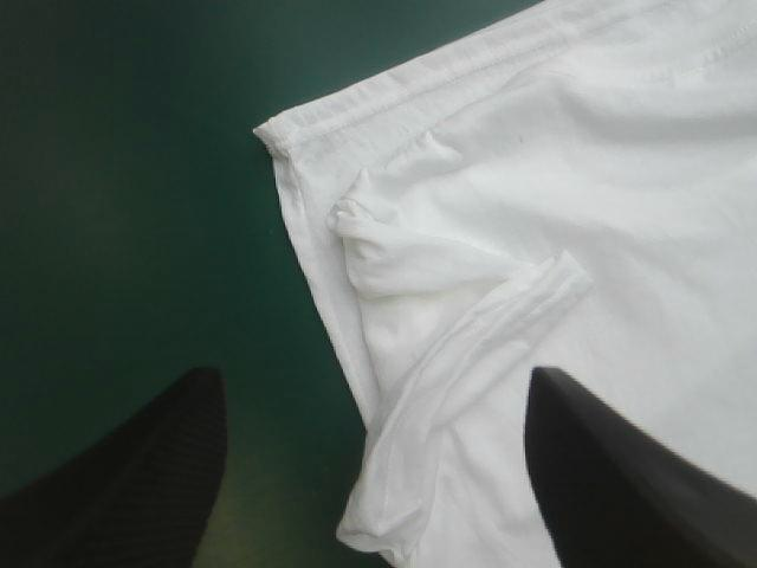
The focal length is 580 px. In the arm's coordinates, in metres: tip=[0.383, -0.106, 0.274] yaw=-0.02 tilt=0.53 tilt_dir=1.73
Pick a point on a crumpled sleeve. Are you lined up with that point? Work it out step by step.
Crumpled sleeve: at (473, 331)
Going straight down, the gripper lands at: (415, 370)
Offset right in the image: about 0.030 m
Offset up in the image: about 0.019 m
Image right, in the arm's axes = (cos(yaw), sin(yaw)) = (cos(-0.02), sin(-0.02)) = (1.000, -0.020)
Image up, in the arm's axes = (-sin(yaw), cos(yaw)) = (0.020, 1.000)
Move = offset right * image right + offset up * image up = 0.030 * (1.000, -0.020) + 0.019 * (0.020, 1.000) = (0.030, 0.018) m
Goal = tip + move = (0.383, -0.106) + (0.030, 0.018) = (0.413, -0.088) m
Length of the move = sqrt(0.030^2 + 0.018^2) = 0.035 m
Lined up (within 0.02 m)? 0.035 >= 0.02, so no
